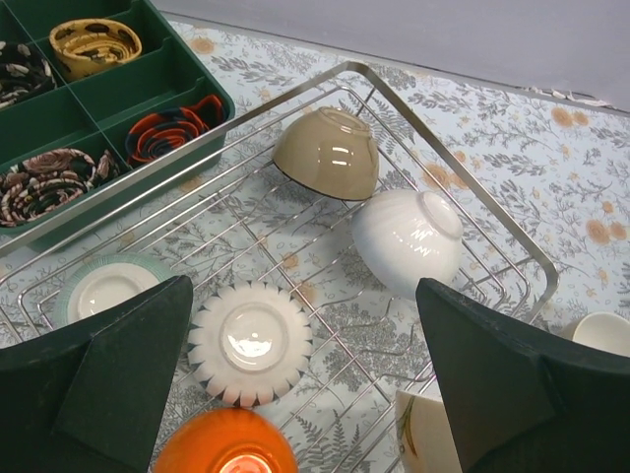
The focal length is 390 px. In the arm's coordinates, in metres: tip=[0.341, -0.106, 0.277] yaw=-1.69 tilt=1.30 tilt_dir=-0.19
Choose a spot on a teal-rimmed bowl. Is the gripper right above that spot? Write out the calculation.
Teal-rimmed bowl: at (103, 291)
Where the gripper would land: (245, 349)
Error right in the image: about -0.113 m
Error up in the image: about 0.039 m
Image right, in the arm's axes = (cos(yaw), sin(yaw)) = (cos(-1.69), sin(-1.69)) = (-0.119, -0.993)
Image up, in the arm's axes = (-sin(yaw), cos(yaw)) = (0.993, -0.119)
Move = error right * image right + error up * image up = -0.113 * (-0.119, -0.993) + 0.039 * (0.993, -0.119) = (0.052, 0.108) m
Target = tip + move = (0.341, -0.106) + (0.052, 0.108) = (0.393, 0.002) m
Length of the move = sqrt(0.052^2 + 0.108^2) = 0.120 m
Lined up (within 0.02 m)? 0.120 >= 0.02, so no
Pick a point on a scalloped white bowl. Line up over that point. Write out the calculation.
Scalloped white bowl: at (251, 340)
Where the gripper would land: (245, 349)
Error right in the image: about 0.003 m
Error up in the image: about 0.006 m
Image right, in the arm's axes = (cos(yaw), sin(yaw)) = (cos(-1.69), sin(-1.69)) = (-0.119, -0.993)
Image up, in the arm's axes = (-sin(yaw), cos(yaw)) = (0.993, -0.119)
Move = error right * image right + error up * image up = 0.003 * (-0.119, -0.993) + 0.006 * (0.993, -0.119) = (0.006, -0.004) m
Target = tip + move = (0.341, -0.106) + (0.006, -0.004) = (0.347, -0.110) m
Length of the move = sqrt(0.006^2 + (-0.004)^2) = 0.007 m
Already lined up (within 0.02 m)? 0.007 < 0.02, so yes
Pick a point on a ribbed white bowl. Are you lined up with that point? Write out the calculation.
Ribbed white bowl: at (409, 241)
Where the gripper would land: (245, 349)
Error right in the image: about 0.130 m
Error up in the image: about 0.091 m
Image right, in the arm's axes = (cos(yaw), sin(yaw)) = (cos(-1.69), sin(-1.69)) = (-0.119, -0.993)
Image up, in the arm's axes = (-sin(yaw), cos(yaw)) = (0.993, -0.119)
Move = error right * image right + error up * image up = 0.130 * (-0.119, -0.993) + 0.091 * (0.993, -0.119) = (0.075, -0.140) m
Target = tip + move = (0.341, -0.106) + (0.075, -0.140) = (0.416, -0.246) m
Length of the move = sqrt(0.075^2 + (-0.140)^2) = 0.159 m
Lined up (within 0.02 m)? 0.159 >= 0.02, so no
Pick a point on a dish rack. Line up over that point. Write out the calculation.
Dish rack: at (436, 144)
Where the gripper would land: (245, 349)
Error right in the image: about 0.173 m
Error up in the image: about 0.205 m
Image right, in the arm's axes = (cos(yaw), sin(yaw)) = (cos(-1.69), sin(-1.69)) = (-0.119, -0.993)
Image up, in the arm's axes = (-sin(yaw), cos(yaw)) = (0.993, -0.119)
Move = error right * image right + error up * image up = 0.173 * (-0.119, -0.993) + 0.205 * (0.993, -0.119) = (0.183, -0.196) m
Target = tip + move = (0.341, -0.106) + (0.183, -0.196) = (0.524, -0.302) m
Length of the move = sqrt(0.183^2 + (-0.196)^2) = 0.268 m
Already lined up (within 0.02 m)? 0.268 >= 0.02, so no
